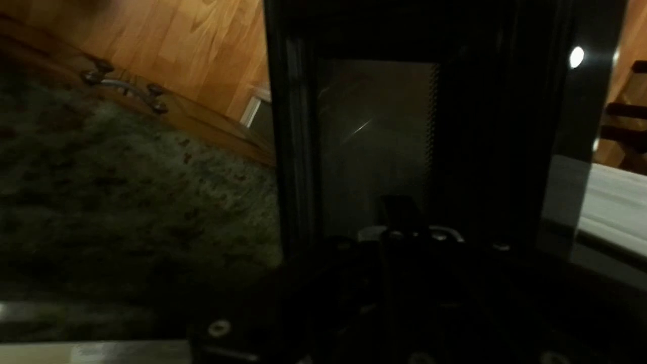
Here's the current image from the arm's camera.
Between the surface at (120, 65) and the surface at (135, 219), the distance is 36 inches.
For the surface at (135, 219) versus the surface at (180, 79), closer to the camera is the surface at (135, 219).
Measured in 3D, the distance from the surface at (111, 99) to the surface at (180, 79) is 37 inches.
